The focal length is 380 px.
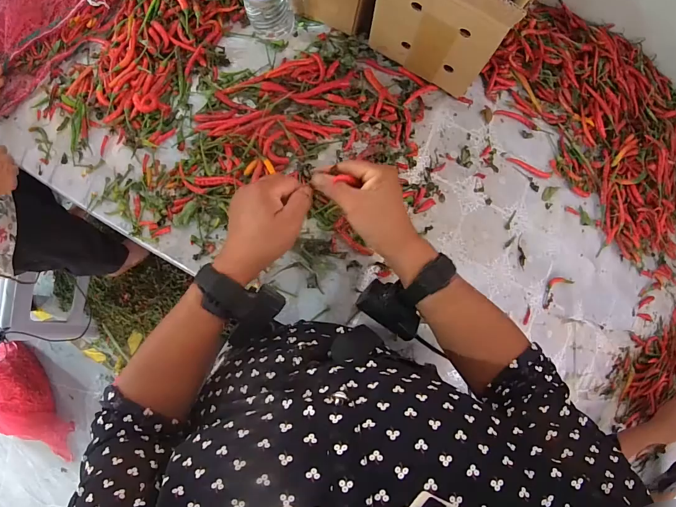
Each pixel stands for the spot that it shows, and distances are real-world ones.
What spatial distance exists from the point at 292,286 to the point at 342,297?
2.54 inches

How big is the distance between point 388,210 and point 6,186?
1.679 feet

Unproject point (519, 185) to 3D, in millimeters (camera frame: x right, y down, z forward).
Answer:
(274, -97, 517)

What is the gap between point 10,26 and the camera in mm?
407

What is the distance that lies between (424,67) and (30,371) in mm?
1440

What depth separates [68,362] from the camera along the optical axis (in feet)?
3.456

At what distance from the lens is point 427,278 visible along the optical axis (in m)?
0.369

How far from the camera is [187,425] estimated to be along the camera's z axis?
0.312m

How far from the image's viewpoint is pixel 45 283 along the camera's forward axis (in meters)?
1.124

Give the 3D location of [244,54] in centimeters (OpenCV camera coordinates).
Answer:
(-12.6, -28.7, 48.3)

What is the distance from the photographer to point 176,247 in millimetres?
464

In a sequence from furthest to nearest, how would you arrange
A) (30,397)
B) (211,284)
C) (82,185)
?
(30,397) → (82,185) → (211,284)

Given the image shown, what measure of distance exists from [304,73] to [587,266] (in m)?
0.523

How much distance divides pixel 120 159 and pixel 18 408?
1.056 metres

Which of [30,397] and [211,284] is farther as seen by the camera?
[30,397]

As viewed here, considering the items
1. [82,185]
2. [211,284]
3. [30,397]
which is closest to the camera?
[211,284]

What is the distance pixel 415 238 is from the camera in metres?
0.368

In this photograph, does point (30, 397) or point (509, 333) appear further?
point (30, 397)

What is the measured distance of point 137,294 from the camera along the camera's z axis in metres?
1.080

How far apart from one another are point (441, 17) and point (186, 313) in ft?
1.315

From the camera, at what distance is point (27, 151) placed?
0.446 meters

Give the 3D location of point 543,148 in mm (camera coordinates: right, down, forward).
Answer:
(331, -159, 523)
